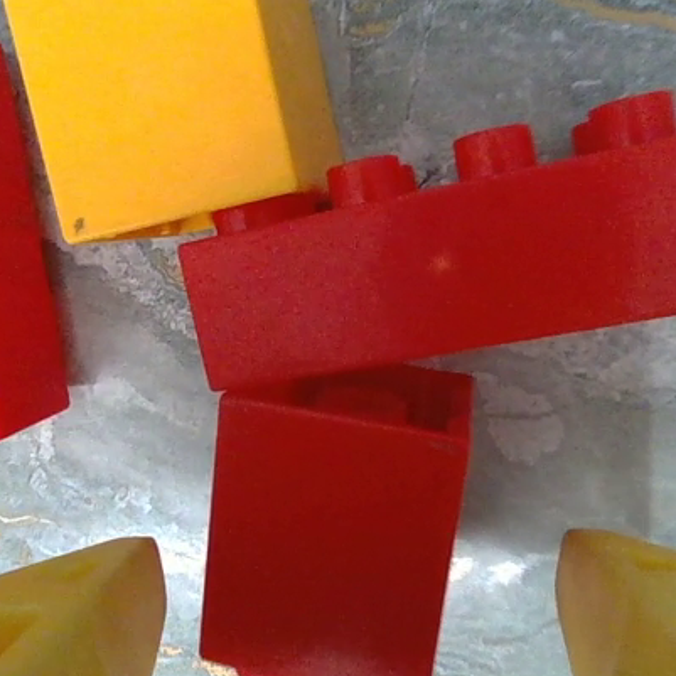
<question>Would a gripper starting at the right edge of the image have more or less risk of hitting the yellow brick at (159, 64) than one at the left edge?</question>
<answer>less</answer>
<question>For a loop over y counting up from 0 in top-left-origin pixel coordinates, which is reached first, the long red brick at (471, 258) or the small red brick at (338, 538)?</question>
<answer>the long red brick</answer>
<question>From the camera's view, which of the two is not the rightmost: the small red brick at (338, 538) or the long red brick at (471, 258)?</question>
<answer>the small red brick</answer>
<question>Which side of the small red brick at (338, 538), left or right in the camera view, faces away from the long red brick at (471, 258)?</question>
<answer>left</answer>
